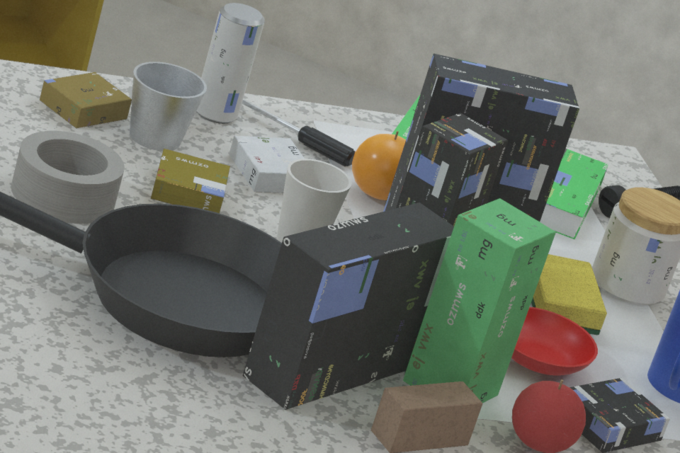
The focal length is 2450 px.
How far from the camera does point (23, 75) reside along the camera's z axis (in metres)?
2.812

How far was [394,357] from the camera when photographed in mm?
2430

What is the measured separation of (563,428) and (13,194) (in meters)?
0.634

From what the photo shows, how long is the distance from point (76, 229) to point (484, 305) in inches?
16.36

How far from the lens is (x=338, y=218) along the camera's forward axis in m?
2.712

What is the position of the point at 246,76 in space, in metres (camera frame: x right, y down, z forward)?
(-0.108, -0.173, 2.817)

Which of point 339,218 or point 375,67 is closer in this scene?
point 339,218

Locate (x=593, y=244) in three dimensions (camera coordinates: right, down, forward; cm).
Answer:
(29.3, 2.1, 282.4)

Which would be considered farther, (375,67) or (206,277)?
(375,67)

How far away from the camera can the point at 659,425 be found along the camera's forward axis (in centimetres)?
245.8

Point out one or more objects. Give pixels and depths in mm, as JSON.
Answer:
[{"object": "box", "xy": [619, 415], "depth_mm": 2439}]

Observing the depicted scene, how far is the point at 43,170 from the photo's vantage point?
8.278 feet

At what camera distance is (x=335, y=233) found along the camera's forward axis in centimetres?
232.9

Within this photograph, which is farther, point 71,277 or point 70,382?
point 71,277

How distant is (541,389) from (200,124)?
636 mm

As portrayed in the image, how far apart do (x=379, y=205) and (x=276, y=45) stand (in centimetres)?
261.8

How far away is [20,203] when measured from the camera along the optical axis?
2430 millimetres

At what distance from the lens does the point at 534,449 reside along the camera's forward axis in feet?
7.818
